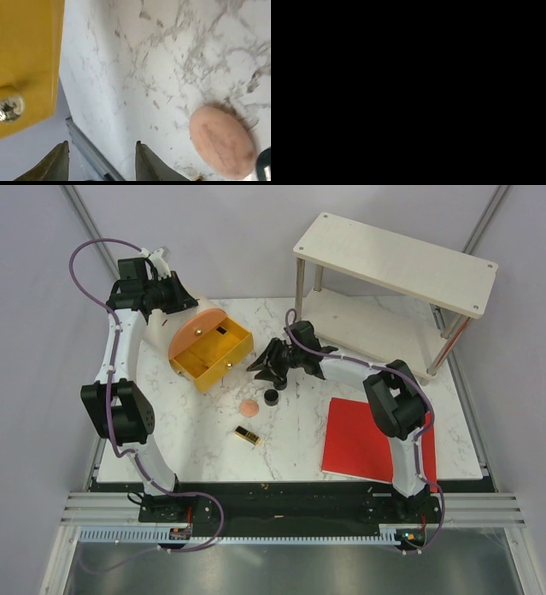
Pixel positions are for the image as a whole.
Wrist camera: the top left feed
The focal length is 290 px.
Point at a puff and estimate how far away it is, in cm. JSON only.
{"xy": [221, 140], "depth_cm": 20.8}
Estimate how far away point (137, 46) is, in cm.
28.2
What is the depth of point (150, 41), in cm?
25.9
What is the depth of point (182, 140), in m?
0.28
